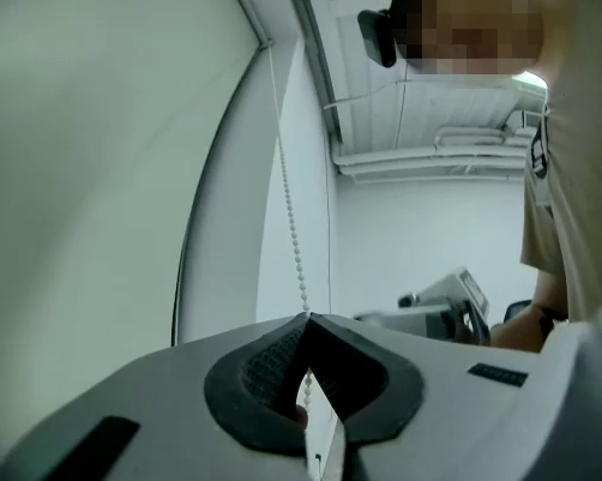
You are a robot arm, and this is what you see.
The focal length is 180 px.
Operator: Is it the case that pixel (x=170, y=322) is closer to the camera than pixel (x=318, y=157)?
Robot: yes
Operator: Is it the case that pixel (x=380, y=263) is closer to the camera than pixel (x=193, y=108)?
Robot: no
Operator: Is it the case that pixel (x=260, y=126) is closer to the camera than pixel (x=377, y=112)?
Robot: yes
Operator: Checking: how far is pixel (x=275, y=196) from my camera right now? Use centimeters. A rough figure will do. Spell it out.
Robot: forty-one centimetres
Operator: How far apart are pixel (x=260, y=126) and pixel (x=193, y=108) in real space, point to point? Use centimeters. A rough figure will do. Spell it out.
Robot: twenty-one centimetres
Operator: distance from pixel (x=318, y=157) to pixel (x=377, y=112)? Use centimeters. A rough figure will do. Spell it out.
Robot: one hundred six centimetres
